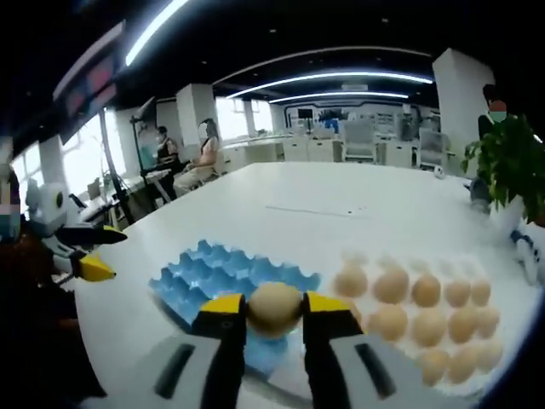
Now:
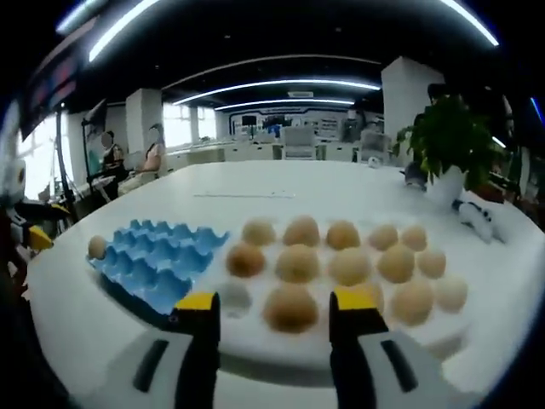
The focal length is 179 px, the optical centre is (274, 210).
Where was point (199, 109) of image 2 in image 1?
[253, 102]
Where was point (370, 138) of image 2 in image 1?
[429, 137]
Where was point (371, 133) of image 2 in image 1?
[429, 132]
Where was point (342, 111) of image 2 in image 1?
[397, 104]
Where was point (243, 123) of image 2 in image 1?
[300, 116]
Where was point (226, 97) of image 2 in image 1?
[279, 90]
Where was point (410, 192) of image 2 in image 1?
[473, 215]
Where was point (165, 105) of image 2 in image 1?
[218, 98]
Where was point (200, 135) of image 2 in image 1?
[256, 127]
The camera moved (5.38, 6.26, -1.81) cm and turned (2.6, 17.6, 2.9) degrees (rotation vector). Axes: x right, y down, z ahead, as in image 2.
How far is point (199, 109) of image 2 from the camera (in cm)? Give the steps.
Same point in image 1: (253, 102)
Lens distortion: too large to triangulate
Estimated depth ≈ 513.9 cm
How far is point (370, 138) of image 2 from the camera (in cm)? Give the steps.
Same point in image 1: (429, 137)
Lens distortion: too large to triangulate
Estimated depth ≈ 217.0 cm
